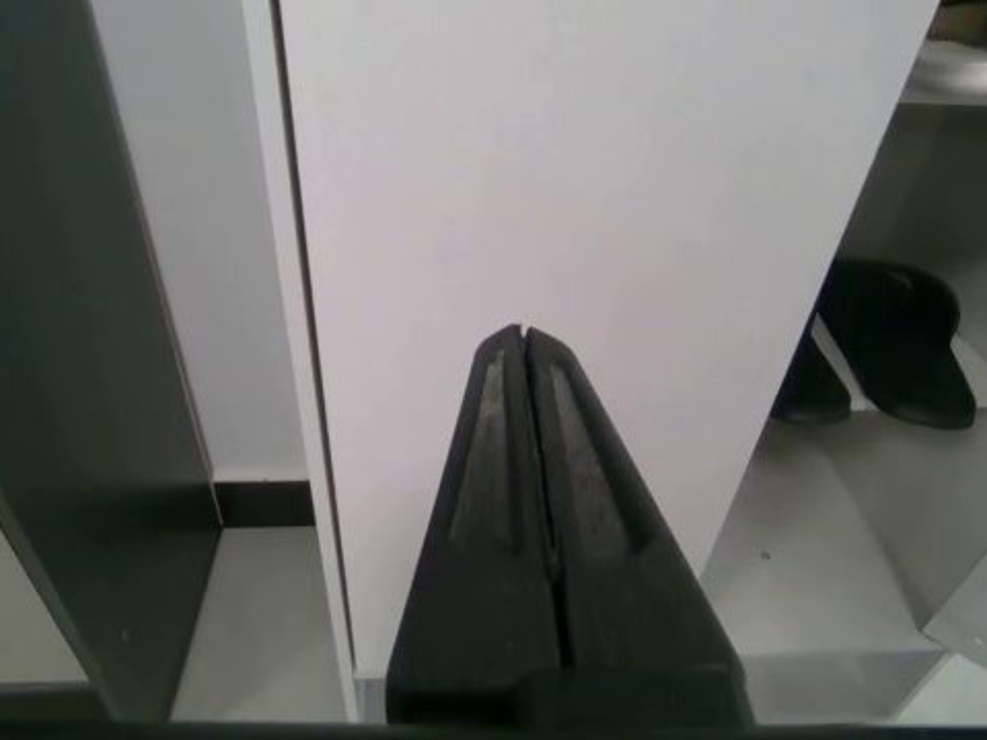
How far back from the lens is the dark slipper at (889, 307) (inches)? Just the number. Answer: 21.7
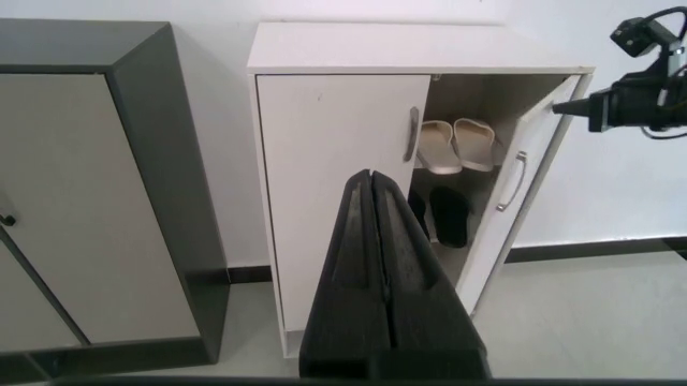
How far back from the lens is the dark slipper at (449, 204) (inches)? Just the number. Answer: 36.1
